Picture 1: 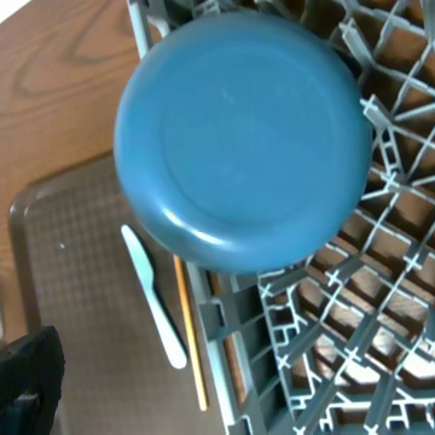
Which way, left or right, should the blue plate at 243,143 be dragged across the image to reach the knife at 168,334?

left

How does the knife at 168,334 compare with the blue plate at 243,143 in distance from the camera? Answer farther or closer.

farther

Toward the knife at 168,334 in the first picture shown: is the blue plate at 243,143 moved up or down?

down

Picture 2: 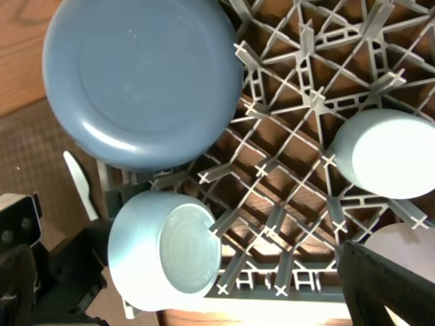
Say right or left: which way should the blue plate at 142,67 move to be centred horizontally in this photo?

right

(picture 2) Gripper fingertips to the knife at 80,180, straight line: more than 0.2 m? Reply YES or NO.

YES

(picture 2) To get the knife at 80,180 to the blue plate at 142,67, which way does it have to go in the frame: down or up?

up

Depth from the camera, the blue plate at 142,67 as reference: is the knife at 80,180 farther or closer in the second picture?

farther

